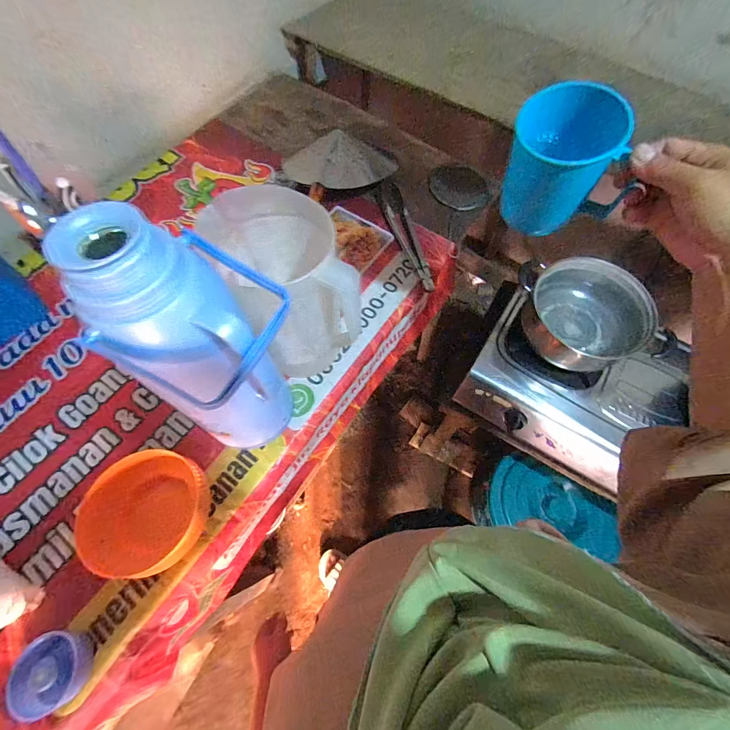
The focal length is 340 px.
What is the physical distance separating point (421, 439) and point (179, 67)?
127.1 centimetres

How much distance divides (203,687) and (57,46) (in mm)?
1638

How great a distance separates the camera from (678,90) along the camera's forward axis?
2.665 feet

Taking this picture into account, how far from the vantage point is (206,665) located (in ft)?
3.457

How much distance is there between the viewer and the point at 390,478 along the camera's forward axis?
1.254 m

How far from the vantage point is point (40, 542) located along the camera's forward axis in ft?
1.573

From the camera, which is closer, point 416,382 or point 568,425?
point 568,425

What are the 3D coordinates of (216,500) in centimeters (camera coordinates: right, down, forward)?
(-21.3, 19.5, 49.1)

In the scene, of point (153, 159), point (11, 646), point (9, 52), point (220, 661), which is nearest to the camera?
point (11, 646)

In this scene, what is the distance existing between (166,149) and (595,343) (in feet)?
3.590

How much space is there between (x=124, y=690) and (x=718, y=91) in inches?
59.64

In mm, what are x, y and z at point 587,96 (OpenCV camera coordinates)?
(188, -226, 290)

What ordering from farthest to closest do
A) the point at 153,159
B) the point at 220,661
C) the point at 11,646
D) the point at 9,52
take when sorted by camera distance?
1. the point at 220,661
2. the point at 153,159
3. the point at 9,52
4. the point at 11,646

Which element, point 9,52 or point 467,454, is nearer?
point 9,52

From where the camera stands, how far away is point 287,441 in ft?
1.763

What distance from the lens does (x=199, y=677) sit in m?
1.037

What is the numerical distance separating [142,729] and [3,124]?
1.543m

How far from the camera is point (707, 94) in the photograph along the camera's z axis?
0.771 meters

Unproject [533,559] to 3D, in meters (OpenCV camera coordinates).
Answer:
(0.117, 0.135, 0.237)

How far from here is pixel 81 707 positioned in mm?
403

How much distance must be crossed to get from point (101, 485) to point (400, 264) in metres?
0.613

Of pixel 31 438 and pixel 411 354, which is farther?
pixel 411 354

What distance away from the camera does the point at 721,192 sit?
0.245 meters
